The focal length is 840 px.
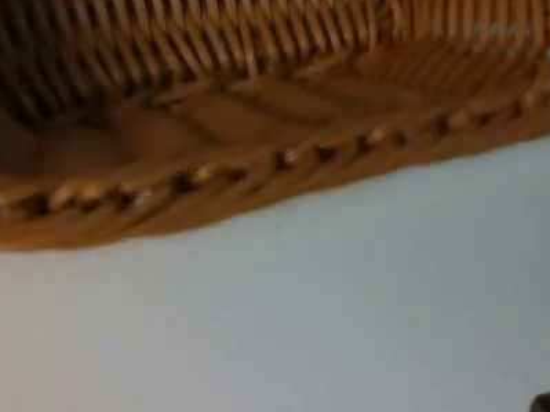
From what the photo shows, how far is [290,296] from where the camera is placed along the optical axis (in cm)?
27.1

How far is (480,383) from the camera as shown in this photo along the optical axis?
0.973 ft

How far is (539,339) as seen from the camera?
0.305 m

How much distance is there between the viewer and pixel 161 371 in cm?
25.4

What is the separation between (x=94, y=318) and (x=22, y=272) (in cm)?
2.4

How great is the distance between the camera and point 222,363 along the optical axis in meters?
0.261

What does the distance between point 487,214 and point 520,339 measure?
4.6 centimetres

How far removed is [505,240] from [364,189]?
59mm

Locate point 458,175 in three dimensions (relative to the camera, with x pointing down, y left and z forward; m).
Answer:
(-0.011, -0.064, 0.297)

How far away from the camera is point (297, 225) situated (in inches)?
10.77

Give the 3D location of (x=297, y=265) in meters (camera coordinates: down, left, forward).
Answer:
(0.019, -0.007, 0.272)

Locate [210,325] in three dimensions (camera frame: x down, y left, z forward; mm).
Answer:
(37, 20, 260)

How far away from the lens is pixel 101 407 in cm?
24.6

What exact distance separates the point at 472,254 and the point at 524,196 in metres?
0.031

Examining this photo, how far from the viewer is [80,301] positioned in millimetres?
246

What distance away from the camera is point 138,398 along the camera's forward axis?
253 mm
